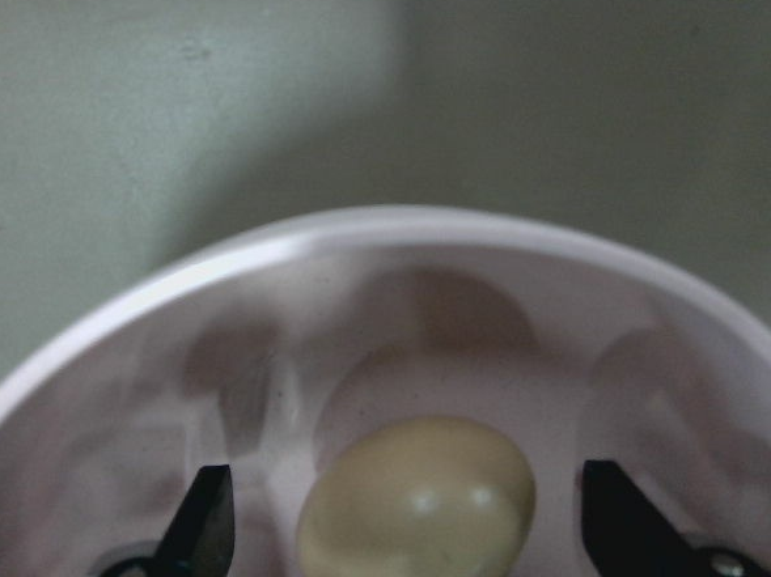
How far is the egg from where the fingertips are? (Unit: millimeters) 31
